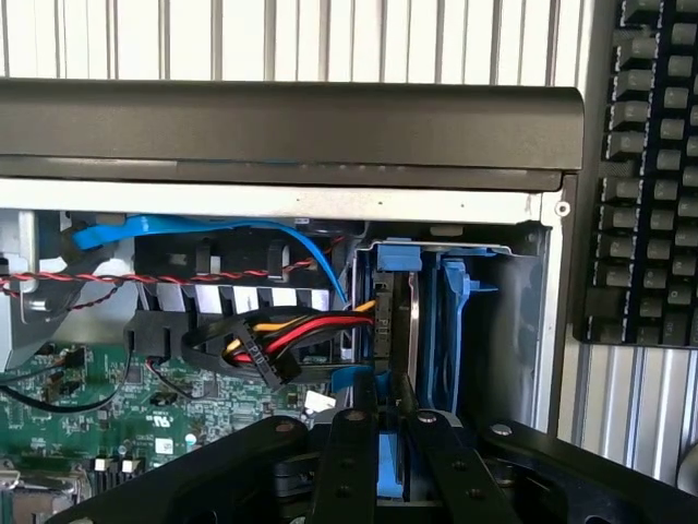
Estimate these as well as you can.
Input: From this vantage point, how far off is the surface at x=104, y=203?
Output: 154 mm.
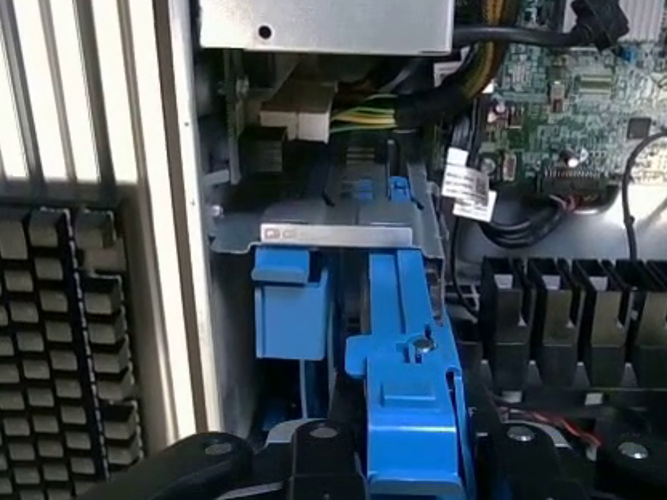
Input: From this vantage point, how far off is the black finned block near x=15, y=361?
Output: 374 mm.
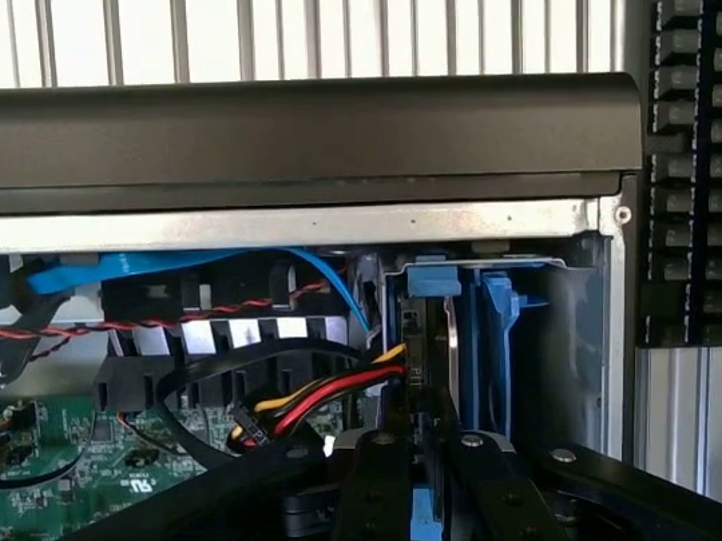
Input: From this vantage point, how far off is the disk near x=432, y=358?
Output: 178 mm.
